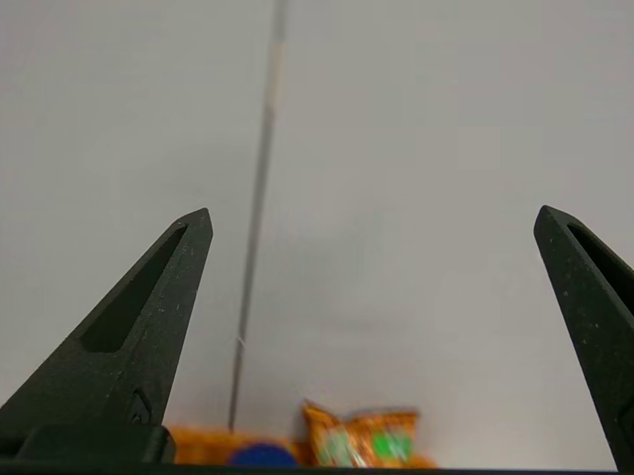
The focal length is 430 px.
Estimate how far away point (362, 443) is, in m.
0.347
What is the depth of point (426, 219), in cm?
30.8
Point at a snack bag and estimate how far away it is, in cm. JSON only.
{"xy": [364, 441], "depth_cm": 34.9}
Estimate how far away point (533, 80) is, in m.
0.265
